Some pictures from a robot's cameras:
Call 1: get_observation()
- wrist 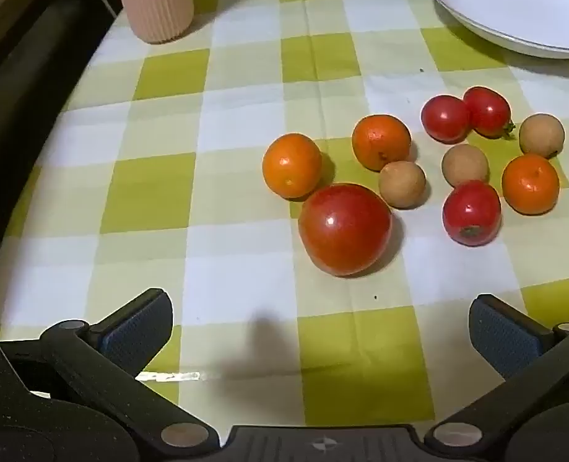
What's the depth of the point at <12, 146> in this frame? roughly 28.6 cm
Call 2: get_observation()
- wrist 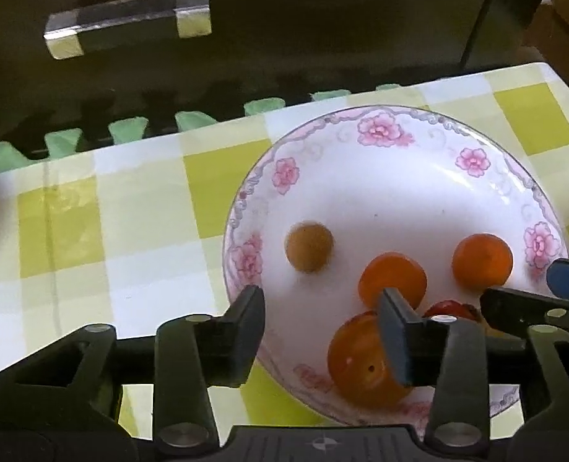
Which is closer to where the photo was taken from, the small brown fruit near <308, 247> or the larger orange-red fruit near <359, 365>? the larger orange-red fruit
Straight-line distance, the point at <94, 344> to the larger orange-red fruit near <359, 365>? roughly 12.3 cm
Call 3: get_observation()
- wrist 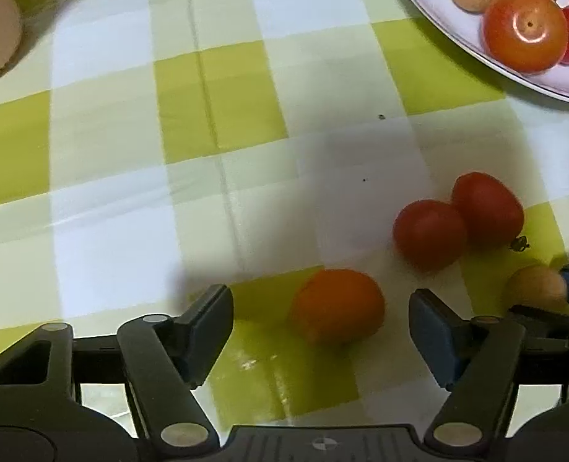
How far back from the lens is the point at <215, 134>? roughly 19.9 cm
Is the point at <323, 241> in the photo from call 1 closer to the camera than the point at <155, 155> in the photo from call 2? yes
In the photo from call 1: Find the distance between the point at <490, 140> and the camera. roughly 26.1 cm
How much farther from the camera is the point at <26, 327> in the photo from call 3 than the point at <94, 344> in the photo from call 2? 8.3 cm
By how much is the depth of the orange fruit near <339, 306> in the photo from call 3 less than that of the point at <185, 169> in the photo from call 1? 11.9 cm
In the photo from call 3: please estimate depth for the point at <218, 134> roughly 19.9 cm
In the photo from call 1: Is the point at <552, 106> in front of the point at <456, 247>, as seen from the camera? no
